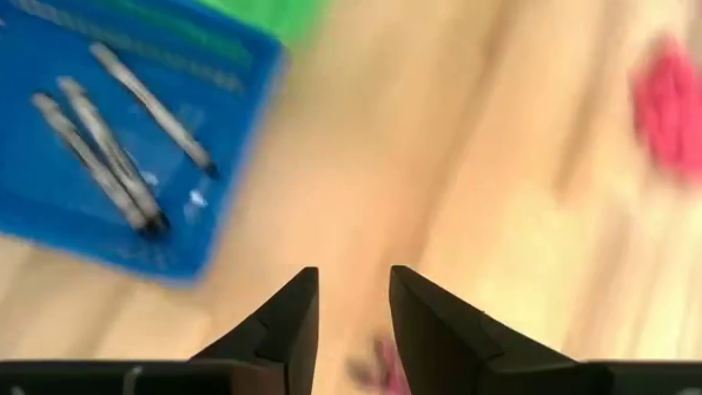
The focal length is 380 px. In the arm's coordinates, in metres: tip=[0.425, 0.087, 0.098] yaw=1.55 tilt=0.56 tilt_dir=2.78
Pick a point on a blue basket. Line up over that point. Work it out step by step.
Blue basket: at (25, 193)
Spot straight below the gripper: (303, 280)
Gap right in the image ≈ -0.137 m
Gap up in the image ≈ 0.040 m
Image right, in the arm's axes = (cos(yaw), sin(yaw)) = (cos(1.55), sin(1.55)) = (0.021, 1.000)
Image up, in the arm's axes = (-sin(yaw), cos(yaw)) = (-1.000, 0.021)
Move = gap right × image right + gap up × image up = -0.137 × (0.021, 1.000) + 0.040 × (-1.000, 0.021) = (-0.043, -0.136) m
Target = tip + move = (0.425, 0.087) + (-0.043, -0.136) = (0.382, -0.049) m
Length of the move = √((-0.043)² + (-0.136)²) = 0.143 m
Lined up to begin with (within 0.02 m)? 0.143 ≥ 0.02, so no
